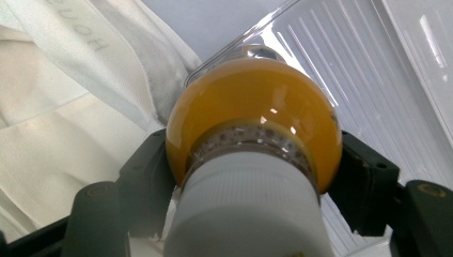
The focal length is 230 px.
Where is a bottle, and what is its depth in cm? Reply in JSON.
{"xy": [265, 206], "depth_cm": 5.1}
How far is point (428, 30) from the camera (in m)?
0.182
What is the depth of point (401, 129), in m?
0.208
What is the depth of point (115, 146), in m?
0.230
